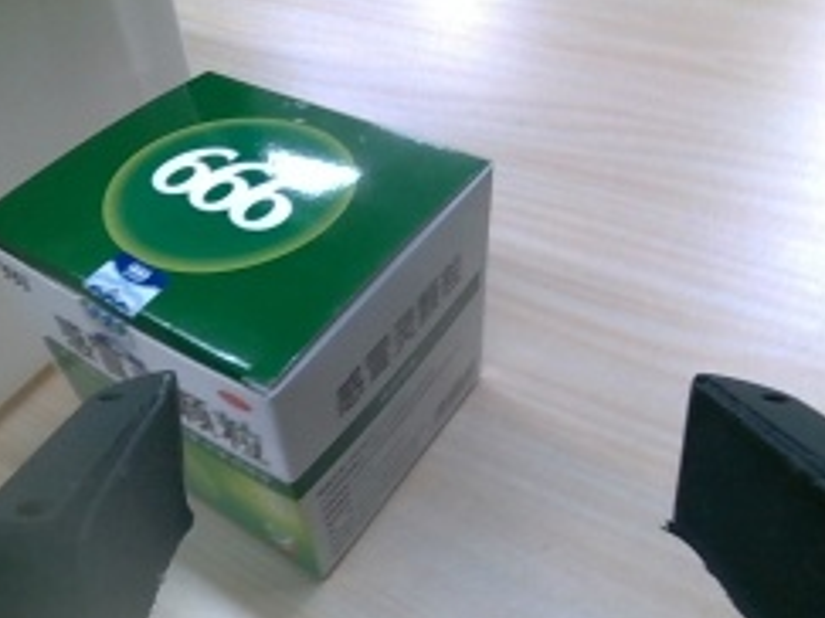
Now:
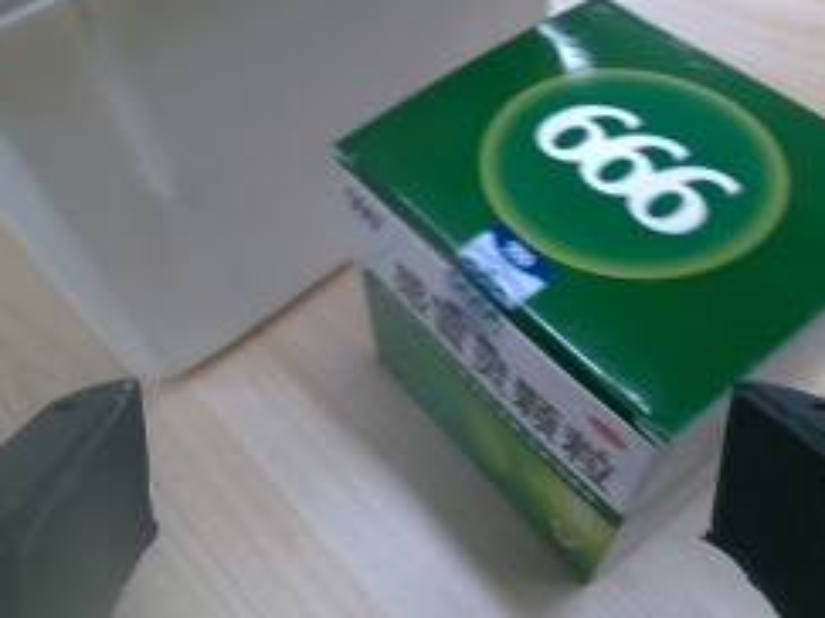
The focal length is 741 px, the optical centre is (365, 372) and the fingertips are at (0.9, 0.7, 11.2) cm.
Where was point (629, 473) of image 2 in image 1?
[268, 433]
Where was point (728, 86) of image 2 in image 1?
[310, 118]
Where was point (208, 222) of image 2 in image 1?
out of view
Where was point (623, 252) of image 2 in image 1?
[225, 252]
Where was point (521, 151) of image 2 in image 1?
[139, 194]
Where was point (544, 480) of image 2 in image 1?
[238, 483]
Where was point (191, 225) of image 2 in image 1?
out of view
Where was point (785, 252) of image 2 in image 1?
[357, 224]
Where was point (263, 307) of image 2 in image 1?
out of view
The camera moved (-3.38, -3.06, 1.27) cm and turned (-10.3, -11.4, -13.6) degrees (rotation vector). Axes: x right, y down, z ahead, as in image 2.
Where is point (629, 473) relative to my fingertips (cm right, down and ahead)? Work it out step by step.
Match in image 1: (268, 433)
Lens distortion: small
With the camera's turn undone = (268, 433) rotated by (10.3, 11.4, 13.6) degrees = (419, 293)
Parallax in x = 419 - 629 = -210 px
Pixels from centre = 419 - 365 = 54 px
Depth = (focal length * move right - pixels from centre * move ahead) / parallax = (741 * (-3.38) - 54 * 1.27) / (-210) = (-2504.58 - 68.58) / (-210) = -2573.16 / (-210) = 12.3 cm
Right of the camera = (x - centre x) * depth / focal length = (629 - 365) * 12.3 / 741 = 4.4 cm
Down from the camera = (y - centre y) * depth / focal length = (473 - 372) * 12.3 / 741 = 1.7 cm
Offset = (right, down, depth) - fingertips = (4.4, 1.7, 12.3) - (0.9, 0.7, 11.2) = (3.5, 1.0, 1.1) cm
If I closed now, would that point be between the fingertips? maybe
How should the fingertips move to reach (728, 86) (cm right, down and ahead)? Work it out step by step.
Match in image 1: (310, 118)
Lens distortion: small
With the camera's turn undone = (310, 118) rotated by (10.3, 11.4, 13.6) degrees = (543, -35)
Parallax in x = 543 - 728 = -185 px
Pixels from centre = 543 - 365 = 178 px
Depth = (focal length * move right - pixels from centre * move ahead) / parallax = (741 * (-3.38) - 178 * 1.27) / (-185) = (-2504.58 - 226.06) / (-185) = -2730.64 / (-185) = 14.8 cm
Right of the camera = (x - centre x) * depth / focal length = (728 - 365) * 14.8 / 741 = 7.3 cm
Down from the camera = (y - centre y) * depth / focal length = (86 - 372) * 14.8 / 741 = -5.7 cm
Offset = (right, down, depth) - fingertips = (7.3, -5.7, 14.8) - (0.9, 0.7, 11.2) = (6.4, -6.4, 3.6) cm
If I closed now, would that point be between the fingertips? no
